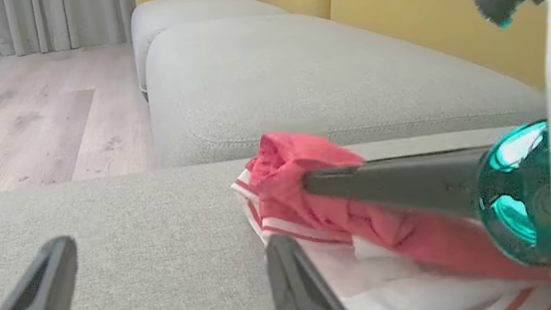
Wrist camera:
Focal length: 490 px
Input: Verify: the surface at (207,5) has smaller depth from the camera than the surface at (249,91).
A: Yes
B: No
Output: B: No
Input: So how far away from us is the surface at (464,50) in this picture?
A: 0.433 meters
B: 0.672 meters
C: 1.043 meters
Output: C: 1.043 meters
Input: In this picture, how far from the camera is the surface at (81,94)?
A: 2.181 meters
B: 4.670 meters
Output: A: 2.181 meters
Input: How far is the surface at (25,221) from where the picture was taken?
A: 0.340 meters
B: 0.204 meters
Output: A: 0.340 meters
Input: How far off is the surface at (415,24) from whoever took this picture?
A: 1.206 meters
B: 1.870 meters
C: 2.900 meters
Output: A: 1.206 meters
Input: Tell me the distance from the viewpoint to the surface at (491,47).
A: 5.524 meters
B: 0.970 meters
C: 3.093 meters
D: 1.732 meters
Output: B: 0.970 meters
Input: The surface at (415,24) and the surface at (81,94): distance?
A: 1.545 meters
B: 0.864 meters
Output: A: 1.545 meters
